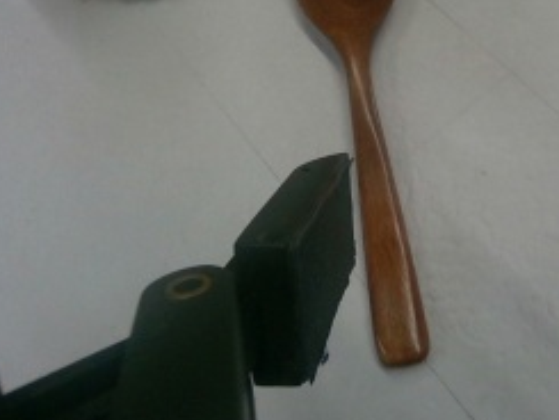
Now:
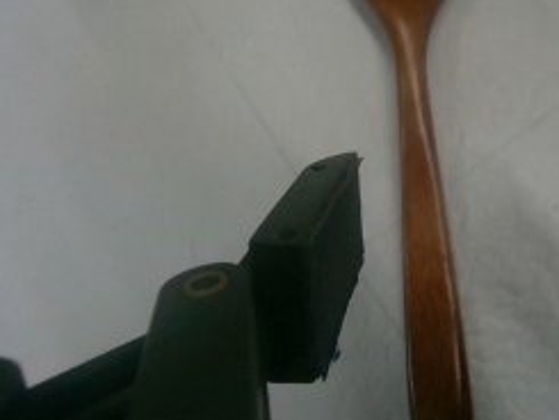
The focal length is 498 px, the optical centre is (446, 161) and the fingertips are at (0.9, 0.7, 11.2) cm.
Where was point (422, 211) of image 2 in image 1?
[374, 180]
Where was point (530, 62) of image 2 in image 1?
[454, 67]
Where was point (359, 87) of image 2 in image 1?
[318, 96]
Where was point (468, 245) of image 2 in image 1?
[415, 208]
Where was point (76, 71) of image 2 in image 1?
[79, 106]
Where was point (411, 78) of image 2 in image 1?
[358, 82]
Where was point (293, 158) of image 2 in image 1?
[268, 158]
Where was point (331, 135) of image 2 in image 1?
[298, 136]
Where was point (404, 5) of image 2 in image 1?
[350, 30]
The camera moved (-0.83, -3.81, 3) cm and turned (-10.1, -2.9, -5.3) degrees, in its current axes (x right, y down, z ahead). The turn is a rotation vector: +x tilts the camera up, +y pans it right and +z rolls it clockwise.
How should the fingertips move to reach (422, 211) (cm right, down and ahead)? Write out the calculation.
In image 1: (374, 180)
Lens distortion: small
With the camera's turn undone = (374, 180) rotated by (10.1, 2.9, 5.3) degrees = (402, 86)
Parallax in y = 86 - 211 = -125 px
Pixels from centre = 86 - 161 = -75 px
Depth = (focal length * move down - pixels from centre * move ahead) / parallax = (498 * (-3.81) - (-75) * 3) / (-125) = (-1897.38 - (-225)) / (-125) = -1672.38 / (-125) = 13.4 cm
Right of the camera = (x - centre x) * depth / focal length = (422 - 446) * 13.4 / 498 = -0.6 cm
Down from the camera = (y - centre y) * depth / focal length = (211 - 161) * 13.4 / 498 = 1.3 cm
From the fingertips = (right, down, depth) - fingertips = (-0.6, 1.3, 13.4) - (0.9, 0.7, 11.2) = (-1.5, 0.6, 2.2) cm
Between the fingers? no
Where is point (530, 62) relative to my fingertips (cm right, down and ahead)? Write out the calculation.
In image 1: (454, 67)
Lens distortion: small
With the camera's turn undone = (454, 67) rotated by (10.1, 2.9, 5.3) degrees = (494, -26)
Parallax in y = -26 - 62 = -88 px
Pixels from centre = -26 - 161 = -187 px
Depth = (focal length * move down - pixels from centre * move ahead) / parallax = (498 * (-3.81) - (-187) * 3) / (-88) = (-1897.38 - (-561)) / (-88) = -1336.38 / (-88) = 15.2 cm
Right of the camera = (x - centre x) * depth / focal length = (530 - 446) * 15.2 / 498 = 2.6 cm
Down from the camera = (y - centre y) * depth / focal length = (62 - 161) * 15.2 / 498 = -3.0 cm
From the fingertips = (right, down, depth) - fingertips = (2.6, -3.0, 15.2) - (0.9, 0.7, 11.2) = (1.7, -3.7, 4.0) cm
Between the fingers? no
